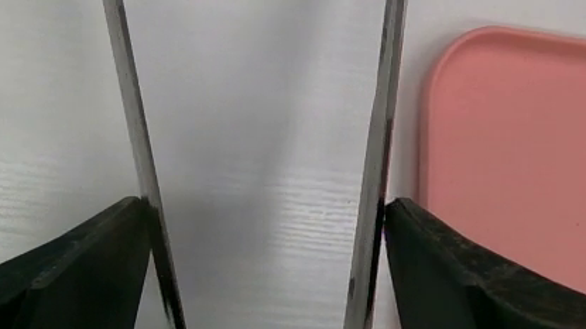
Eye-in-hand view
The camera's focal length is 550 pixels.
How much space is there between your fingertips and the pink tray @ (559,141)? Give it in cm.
15.0 cm
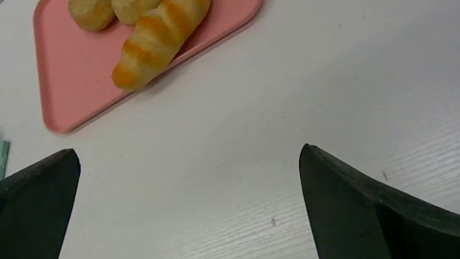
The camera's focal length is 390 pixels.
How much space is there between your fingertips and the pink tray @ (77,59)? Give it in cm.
37.2 cm
